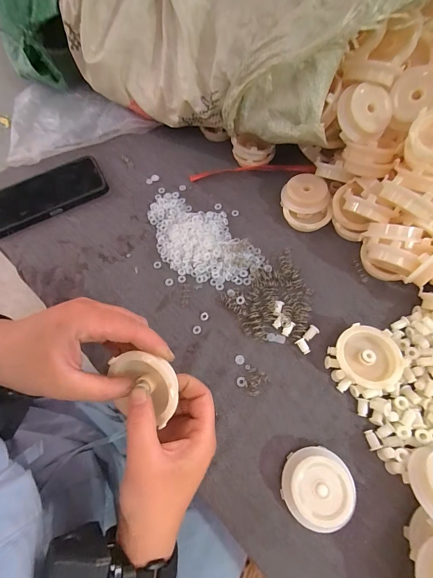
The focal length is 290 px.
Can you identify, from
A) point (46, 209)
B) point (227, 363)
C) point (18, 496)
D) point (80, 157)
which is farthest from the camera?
point (80, 157)

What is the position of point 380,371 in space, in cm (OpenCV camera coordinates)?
(15.5, 7.8, 27.5)

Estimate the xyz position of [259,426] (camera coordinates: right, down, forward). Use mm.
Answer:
(40, 129, 272)

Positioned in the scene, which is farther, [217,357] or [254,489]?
[217,357]

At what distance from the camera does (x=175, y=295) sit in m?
0.335

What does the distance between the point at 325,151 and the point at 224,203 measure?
14.3 centimetres

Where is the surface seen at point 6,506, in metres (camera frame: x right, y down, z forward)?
(-0.120, 0.124, 0.166)

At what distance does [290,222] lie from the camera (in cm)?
35.7

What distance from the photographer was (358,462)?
256 mm

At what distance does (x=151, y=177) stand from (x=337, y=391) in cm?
35.8

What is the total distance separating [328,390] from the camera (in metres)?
0.283

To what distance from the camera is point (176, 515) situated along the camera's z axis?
0.196 m

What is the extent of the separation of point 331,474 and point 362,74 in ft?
1.226

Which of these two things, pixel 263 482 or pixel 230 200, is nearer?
pixel 263 482

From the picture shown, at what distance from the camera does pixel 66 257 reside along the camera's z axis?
1.191ft

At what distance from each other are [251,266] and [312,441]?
0.615 feet

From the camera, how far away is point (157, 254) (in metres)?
0.360

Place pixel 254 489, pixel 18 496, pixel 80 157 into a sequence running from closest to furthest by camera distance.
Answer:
pixel 18 496, pixel 254 489, pixel 80 157

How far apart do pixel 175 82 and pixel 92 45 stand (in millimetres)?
151

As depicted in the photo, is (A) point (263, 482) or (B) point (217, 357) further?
(B) point (217, 357)

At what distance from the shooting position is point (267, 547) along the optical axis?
0.766 feet

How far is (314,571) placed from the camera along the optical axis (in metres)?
0.226

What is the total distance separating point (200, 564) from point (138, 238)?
371 millimetres
